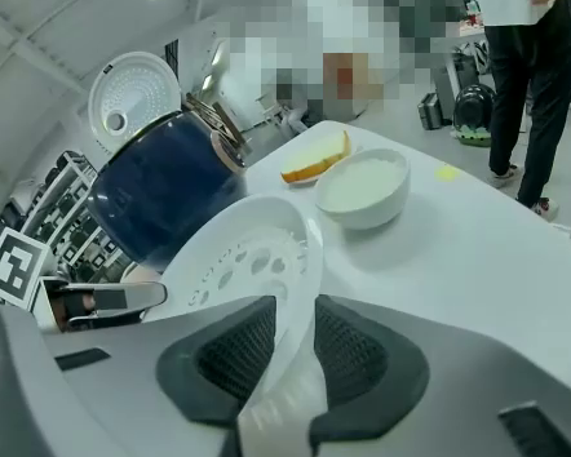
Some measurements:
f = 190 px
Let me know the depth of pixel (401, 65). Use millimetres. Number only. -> 2809
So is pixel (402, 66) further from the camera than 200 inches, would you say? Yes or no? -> No.
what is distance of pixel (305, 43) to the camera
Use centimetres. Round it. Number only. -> 228
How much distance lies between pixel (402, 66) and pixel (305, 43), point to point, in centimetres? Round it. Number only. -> 225
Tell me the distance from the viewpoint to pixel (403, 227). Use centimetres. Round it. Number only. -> 16
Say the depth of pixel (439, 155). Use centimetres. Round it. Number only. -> 113
